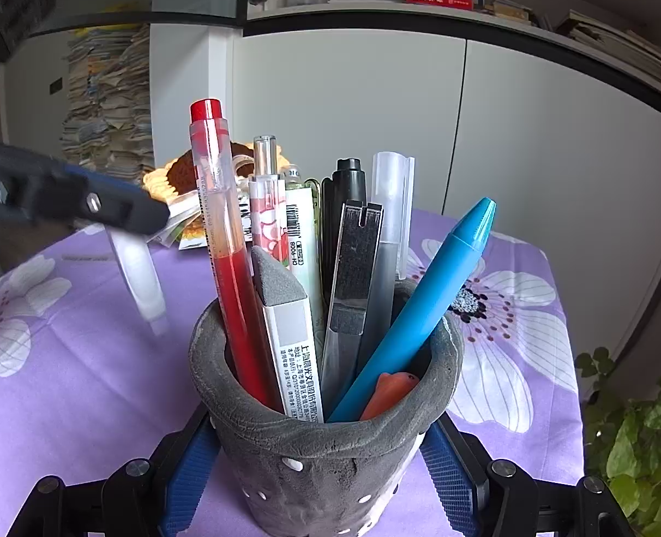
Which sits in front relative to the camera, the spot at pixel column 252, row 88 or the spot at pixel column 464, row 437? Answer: the spot at pixel column 464, row 437
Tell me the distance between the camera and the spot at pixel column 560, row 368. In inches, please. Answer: 8.0 inches
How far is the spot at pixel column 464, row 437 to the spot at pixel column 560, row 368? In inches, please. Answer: 7.3 inches
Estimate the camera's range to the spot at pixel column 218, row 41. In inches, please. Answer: 24.7 inches
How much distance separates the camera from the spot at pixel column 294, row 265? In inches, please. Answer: 3.7 inches
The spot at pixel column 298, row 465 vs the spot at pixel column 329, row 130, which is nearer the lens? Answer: the spot at pixel column 298, row 465
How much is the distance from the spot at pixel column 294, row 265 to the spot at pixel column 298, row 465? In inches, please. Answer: 2.1 inches
